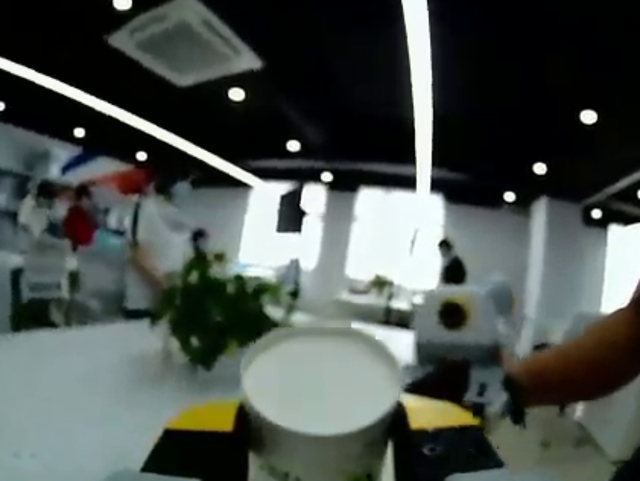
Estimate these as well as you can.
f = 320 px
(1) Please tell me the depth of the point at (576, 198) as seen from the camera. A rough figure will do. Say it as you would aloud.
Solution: Twelve feet.
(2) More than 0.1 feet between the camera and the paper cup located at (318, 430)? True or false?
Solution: True.
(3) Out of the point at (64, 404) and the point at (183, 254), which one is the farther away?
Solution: The point at (183, 254).
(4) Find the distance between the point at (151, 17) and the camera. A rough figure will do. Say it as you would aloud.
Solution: Five feet.
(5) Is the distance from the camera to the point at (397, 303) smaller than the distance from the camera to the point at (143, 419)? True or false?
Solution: False.
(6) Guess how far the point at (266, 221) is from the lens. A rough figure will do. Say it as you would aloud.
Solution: Nineteen feet.
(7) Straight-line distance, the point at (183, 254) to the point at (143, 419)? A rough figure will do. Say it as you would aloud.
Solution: Four feet.
